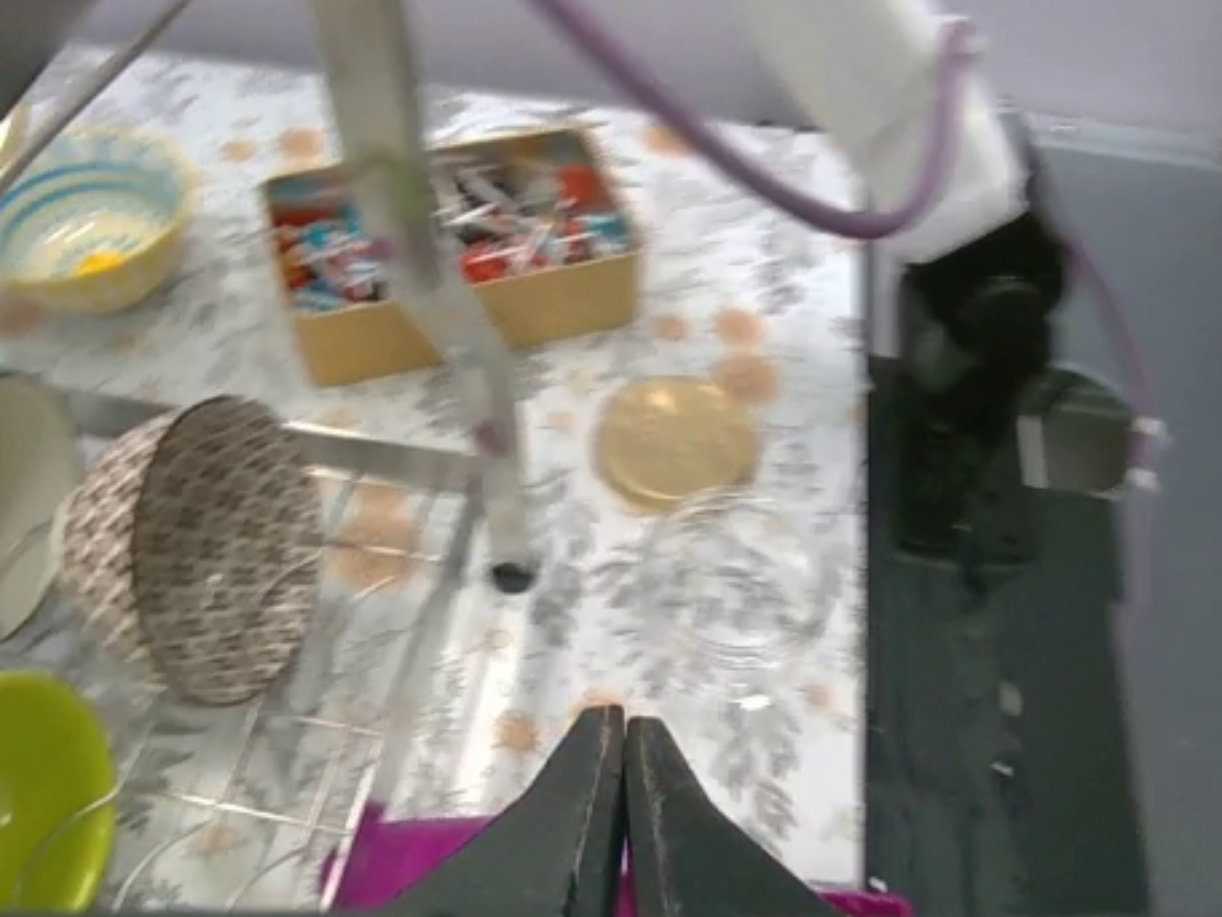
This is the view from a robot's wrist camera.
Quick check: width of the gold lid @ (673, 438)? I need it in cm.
Around 8 centimeters

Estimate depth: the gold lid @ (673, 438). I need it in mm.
Around 541 millimeters

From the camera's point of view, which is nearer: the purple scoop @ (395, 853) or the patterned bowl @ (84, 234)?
The purple scoop

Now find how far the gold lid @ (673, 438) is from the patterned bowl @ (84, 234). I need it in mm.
Around 357 millimeters

